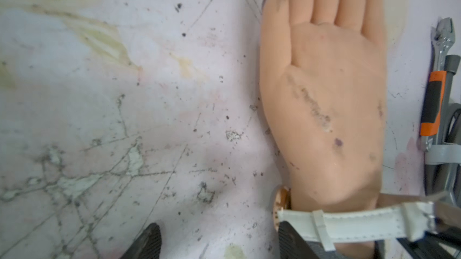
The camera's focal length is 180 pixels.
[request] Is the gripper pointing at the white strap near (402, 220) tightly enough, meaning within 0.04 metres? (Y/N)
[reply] N.
